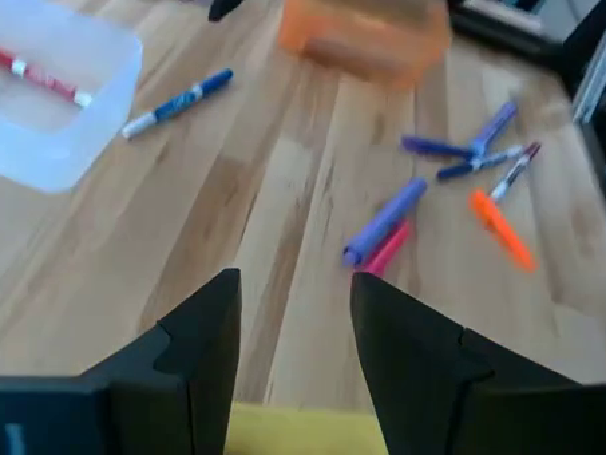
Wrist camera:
### How far must the end effector move forward until its tips are level with the red marker at column 2, row 58 in inches? Answer in a sentence.
The red marker at column 2, row 58 is 11.3 in ahead.

### Tell me how much farther the gripper must advance to line up with the purple marker at column 361, row 246. Use inches. Answer in a sentence.
The purple marker at column 361, row 246 is 8.1 in ahead.

### Along the tool's pointing axis, how far past the tip is the pink marker at column 388, row 254 in inches? Tell me briefly.
Roughly 8.4 in.

### Alignment to the red marker at column 2, row 58, two components please: lateral and vertical. Use inches. Tell me briefly.
About 9.1 in left and 2.3 in up.

